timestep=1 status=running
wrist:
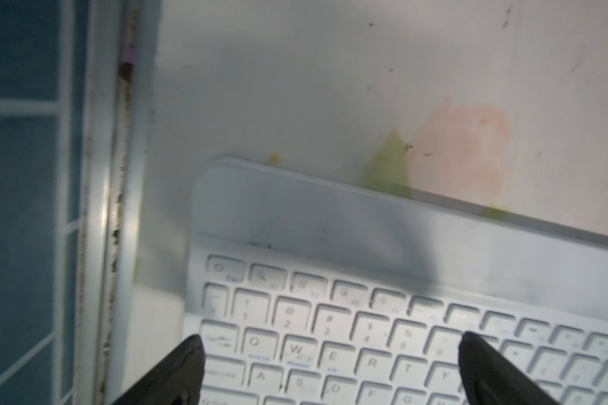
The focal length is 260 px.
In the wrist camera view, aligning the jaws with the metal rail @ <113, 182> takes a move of 127 millimetres left and 24 millimetres up.
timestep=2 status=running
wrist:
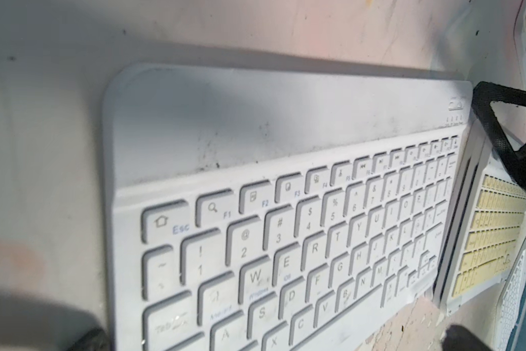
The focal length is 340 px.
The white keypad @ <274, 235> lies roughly 40 millimetres from the fingertips.
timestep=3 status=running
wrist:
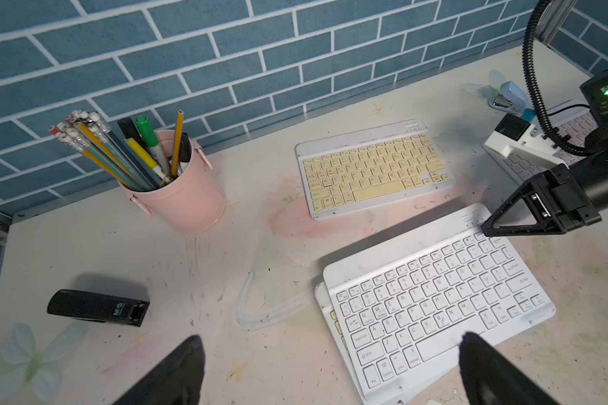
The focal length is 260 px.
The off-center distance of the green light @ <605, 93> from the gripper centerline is 258 millimetres right.
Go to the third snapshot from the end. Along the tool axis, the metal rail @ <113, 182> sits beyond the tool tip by 74 millimetres.
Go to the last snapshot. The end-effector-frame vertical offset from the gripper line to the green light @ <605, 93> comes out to 54 millimetres up.
